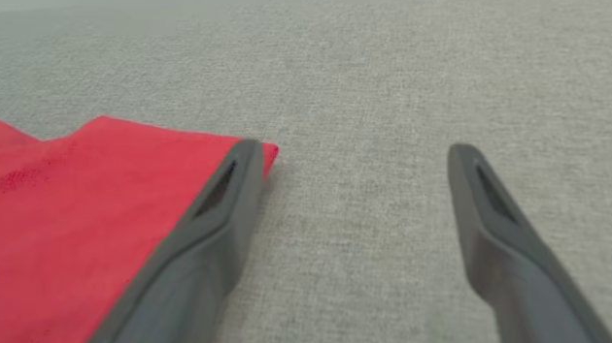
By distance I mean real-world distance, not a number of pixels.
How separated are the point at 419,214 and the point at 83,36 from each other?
1.033 ft

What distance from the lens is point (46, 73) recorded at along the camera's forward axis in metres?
0.335

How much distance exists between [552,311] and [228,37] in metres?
0.289

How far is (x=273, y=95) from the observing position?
25.2 cm

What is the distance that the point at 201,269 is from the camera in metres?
0.080

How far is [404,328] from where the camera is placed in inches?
5.88

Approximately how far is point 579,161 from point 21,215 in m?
0.207

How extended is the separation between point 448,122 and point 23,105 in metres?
0.255

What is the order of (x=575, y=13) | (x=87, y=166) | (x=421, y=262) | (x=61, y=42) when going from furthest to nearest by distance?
1. (x=61, y=42)
2. (x=575, y=13)
3. (x=87, y=166)
4. (x=421, y=262)

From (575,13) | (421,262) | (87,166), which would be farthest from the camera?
(575,13)

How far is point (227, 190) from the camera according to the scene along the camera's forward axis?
0.307 feet

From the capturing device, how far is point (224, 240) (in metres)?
0.085

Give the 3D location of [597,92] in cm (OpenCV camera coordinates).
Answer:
(13.1, -3.5, 20.0)

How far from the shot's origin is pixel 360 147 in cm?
20.8

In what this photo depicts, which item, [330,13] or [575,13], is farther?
[330,13]

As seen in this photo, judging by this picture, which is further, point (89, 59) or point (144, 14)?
point (144, 14)

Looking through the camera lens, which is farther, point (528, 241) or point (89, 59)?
point (89, 59)

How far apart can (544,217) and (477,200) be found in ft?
0.304

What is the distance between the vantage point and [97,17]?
408 millimetres

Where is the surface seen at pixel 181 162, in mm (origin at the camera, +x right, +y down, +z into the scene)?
(-46, -3, 184)

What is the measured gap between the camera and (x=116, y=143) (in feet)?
0.636

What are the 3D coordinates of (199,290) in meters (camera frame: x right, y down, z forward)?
(-0.016, 0.018, 0.078)

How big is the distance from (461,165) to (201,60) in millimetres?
233
